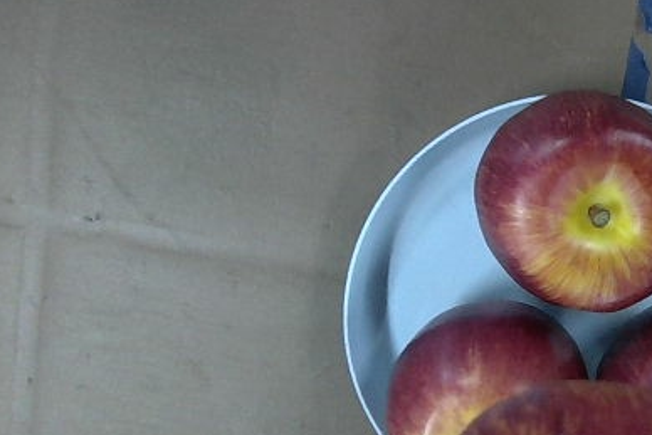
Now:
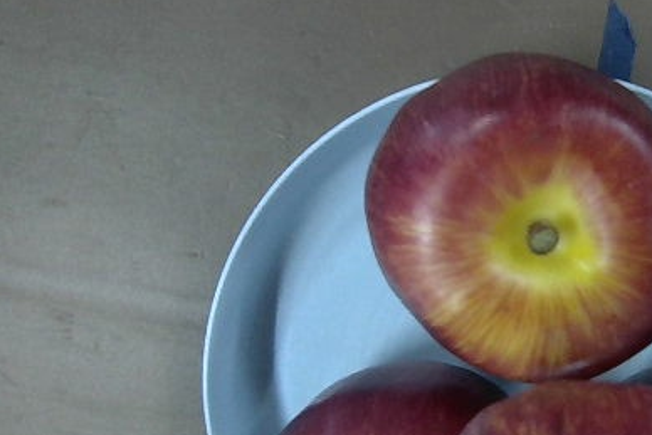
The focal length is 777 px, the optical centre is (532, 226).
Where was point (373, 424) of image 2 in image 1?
[477, 337]
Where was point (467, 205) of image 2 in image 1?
[553, 197]
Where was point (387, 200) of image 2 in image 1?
[499, 193]
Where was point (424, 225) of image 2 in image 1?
[525, 210]
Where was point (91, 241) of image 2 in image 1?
[252, 216]
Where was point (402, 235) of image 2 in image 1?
[510, 216]
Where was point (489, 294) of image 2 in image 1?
[566, 253]
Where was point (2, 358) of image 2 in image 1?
[185, 303]
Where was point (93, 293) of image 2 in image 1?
[253, 254]
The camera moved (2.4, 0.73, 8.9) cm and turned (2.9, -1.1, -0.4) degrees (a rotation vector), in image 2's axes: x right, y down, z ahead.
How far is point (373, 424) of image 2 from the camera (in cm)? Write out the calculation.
In image 1: (477, 337)
Lens distortion: small
With the camera's turn undone = (477, 337) rotated by (-2.9, 1.1, 0.4) degrees = (491, 377)
Disparity in x = 491 - 373 = 118 px
Pixels from centre = 491 - 532 = -41 px
Depth = (focal length · move right - pixels from centre · move ahead) / disparity = (777 · 2.4 - (-41) · 8.9) / 118 = (1864.8 - (-364.9)) / 118 = 2229.7 / 118 = 18.9 cm
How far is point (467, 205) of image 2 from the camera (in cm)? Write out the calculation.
In image 1: (553, 197)
Lens distortion: small
With the camera's turn undone = (553, 197) rotated by (-2.9, 1.1, 0.4) degrees = (568, 237)
Disparity in x = 568 - 467 = 101 px
Pixels from centre = 568 - 532 = 36 px
Depth = (focal length · move right - pixels from centre · move ahead) / disparity = (777 · 2.4 - 36 · 8.9) / 101 = (1864.8 - 320.4) / 101 = 1544.4 / 101 = 15.3 cm
